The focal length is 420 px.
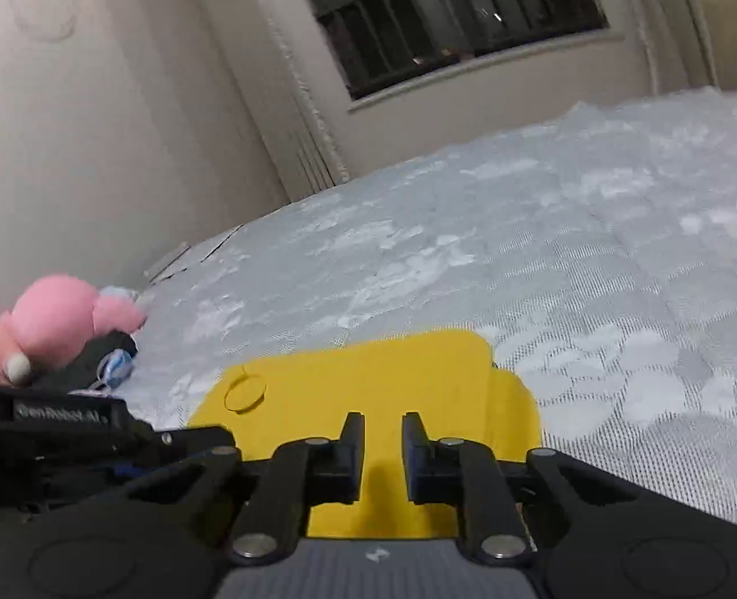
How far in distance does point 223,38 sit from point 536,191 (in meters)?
2.012

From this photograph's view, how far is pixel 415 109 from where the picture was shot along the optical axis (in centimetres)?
191.0

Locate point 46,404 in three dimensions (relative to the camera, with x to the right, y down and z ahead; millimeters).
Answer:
(-123, 38, 122)

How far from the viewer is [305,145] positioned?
2.028 m

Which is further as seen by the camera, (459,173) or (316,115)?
(316,115)

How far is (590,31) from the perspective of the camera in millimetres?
1525

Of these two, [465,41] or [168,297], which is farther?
[465,41]

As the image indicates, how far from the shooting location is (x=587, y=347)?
26.5 centimetres

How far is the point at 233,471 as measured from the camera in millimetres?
80

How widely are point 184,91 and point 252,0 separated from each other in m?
0.633

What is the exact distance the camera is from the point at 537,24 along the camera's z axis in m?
1.633

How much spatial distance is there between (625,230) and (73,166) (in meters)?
1.462

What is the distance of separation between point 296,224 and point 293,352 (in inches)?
25.36

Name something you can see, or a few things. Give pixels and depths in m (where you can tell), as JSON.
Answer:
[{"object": "pink plush toy", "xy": [60, 321], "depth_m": 0.717}, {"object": "window", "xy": [452, 14]}]

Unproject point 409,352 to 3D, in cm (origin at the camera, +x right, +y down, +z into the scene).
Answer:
(2.3, 2.9, 23.5)

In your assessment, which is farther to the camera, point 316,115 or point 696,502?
point 316,115

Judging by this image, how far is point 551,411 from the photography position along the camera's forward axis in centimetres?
23.3

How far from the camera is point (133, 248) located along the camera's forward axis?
1291 millimetres
